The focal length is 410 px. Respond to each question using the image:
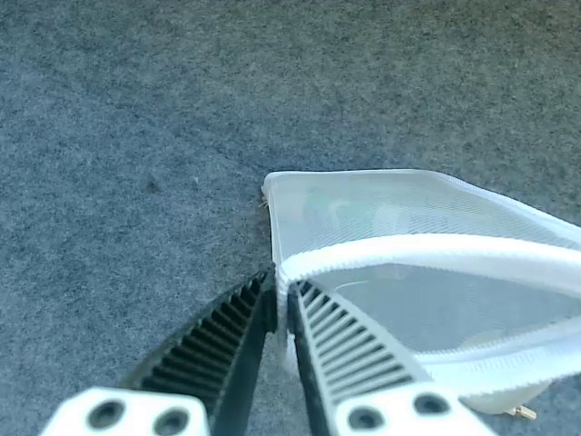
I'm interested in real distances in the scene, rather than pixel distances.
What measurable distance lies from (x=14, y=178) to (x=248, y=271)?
20.5 centimetres

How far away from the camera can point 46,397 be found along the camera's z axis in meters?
0.273

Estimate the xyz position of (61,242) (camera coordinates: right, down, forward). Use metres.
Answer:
(-0.173, 0.018, 0.309)

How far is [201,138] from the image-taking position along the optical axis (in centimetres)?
33.5

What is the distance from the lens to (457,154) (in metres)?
0.324

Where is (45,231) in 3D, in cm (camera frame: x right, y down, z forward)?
(-18.6, 1.0, 31.2)

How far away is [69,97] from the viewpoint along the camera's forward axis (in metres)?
0.351

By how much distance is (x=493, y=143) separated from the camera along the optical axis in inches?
12.85

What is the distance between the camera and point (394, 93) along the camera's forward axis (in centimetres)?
34.5

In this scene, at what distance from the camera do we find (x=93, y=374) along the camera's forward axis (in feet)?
0.911

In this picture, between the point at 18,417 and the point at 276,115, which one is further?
the point at 276,115

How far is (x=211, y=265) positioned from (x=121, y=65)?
0.201m

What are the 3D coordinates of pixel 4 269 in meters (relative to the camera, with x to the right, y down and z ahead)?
(-0.212, 0.038, 0.303)

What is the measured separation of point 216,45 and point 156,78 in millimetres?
60

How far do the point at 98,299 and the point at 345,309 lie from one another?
23.9 cm

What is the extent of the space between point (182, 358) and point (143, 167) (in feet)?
0.851

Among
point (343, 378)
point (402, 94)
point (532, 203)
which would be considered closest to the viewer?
point (343, 378)

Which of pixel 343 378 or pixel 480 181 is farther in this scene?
pixel 480 181

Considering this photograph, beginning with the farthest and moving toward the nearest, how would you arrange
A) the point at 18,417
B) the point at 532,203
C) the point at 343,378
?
the point at 532,203 → the point at 18,417 → the point at 343,378

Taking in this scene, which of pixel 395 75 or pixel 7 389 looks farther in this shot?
pixel 395 75

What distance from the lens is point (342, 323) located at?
0.107 meters

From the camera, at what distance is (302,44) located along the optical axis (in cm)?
36.4

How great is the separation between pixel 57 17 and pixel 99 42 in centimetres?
5.3
